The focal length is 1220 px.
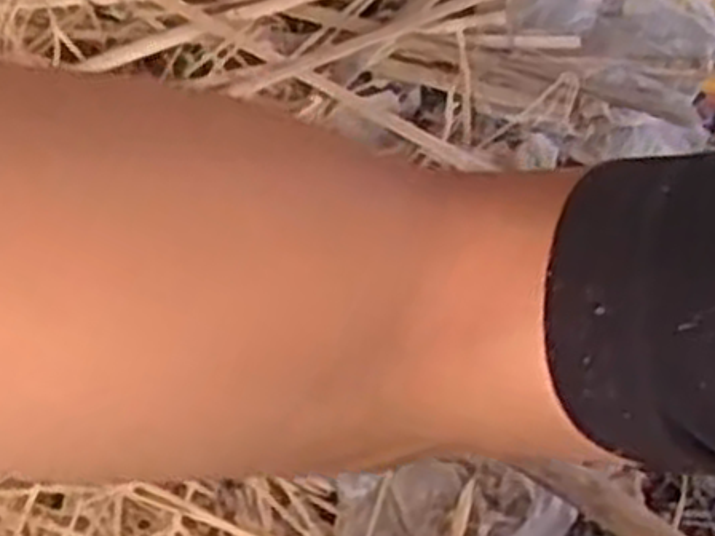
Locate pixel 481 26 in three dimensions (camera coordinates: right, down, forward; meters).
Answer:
(0.113, -0.221, 1.097)

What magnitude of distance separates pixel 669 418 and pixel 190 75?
914 millimetres

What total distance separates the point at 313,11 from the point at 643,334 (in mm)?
915

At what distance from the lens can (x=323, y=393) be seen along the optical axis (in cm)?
27.4

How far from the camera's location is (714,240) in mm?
252

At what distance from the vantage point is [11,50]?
1138 mm

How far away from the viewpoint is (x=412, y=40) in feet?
3.582

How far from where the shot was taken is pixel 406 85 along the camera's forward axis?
1092 mm

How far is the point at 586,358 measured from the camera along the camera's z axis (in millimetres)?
256

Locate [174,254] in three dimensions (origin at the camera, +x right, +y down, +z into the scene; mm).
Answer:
(-34, -3, 229)

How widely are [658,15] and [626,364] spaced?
89.9 centimetres

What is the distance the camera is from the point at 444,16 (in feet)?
3.598

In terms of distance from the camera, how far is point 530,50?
108.7 centimetres

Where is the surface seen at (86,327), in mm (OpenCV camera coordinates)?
(-49, 11, 224)

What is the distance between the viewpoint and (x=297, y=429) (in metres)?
0.278
